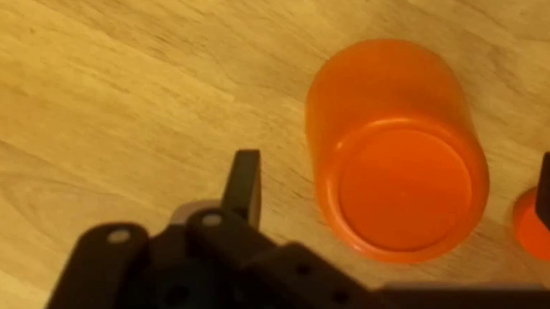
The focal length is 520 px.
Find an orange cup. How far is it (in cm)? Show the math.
Position in the image: (398, 157)
Edges: (312, 164), (476, 137)
Size in pixels = √((476 - 312)² + (164 - 137)²) = 166 px
Real size ≈ 5.2 cm
Distance from the camera = focal length × real size / size in pixels = 520 × 5.2 / 166 = 16.3 cm
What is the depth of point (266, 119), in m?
0.255
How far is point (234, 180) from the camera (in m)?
0.135
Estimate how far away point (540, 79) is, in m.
0.239
